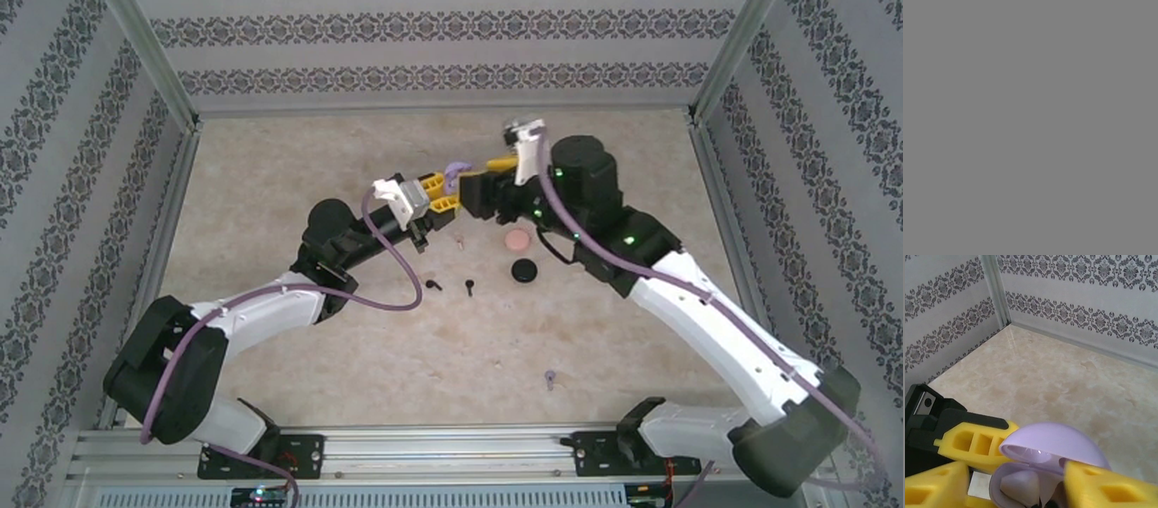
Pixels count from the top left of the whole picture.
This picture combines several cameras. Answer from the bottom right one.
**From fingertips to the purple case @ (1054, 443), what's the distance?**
around 22 millimeters

